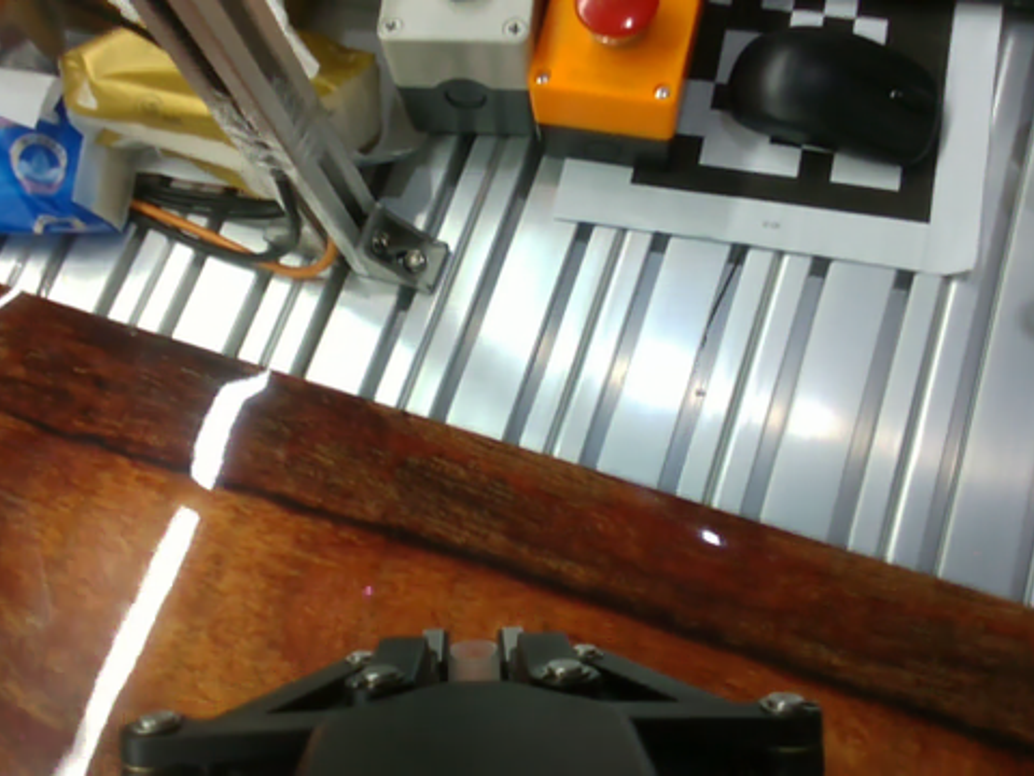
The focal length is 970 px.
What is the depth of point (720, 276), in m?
0.501
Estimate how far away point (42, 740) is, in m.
0.471
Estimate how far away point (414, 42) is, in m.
0.472
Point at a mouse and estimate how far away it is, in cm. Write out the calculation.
Pixel: (834, 93)
Opposite edges: (733, 70), (942, 112)
Size in the image = sqrt((942 - 733)^2 + (112 - 70)^2) = 213 px
Physical size ≈ 10.6 cm
Distance = focal length * physical size / size in the image = 970 * 10.6 / 213 = 48.3 cm
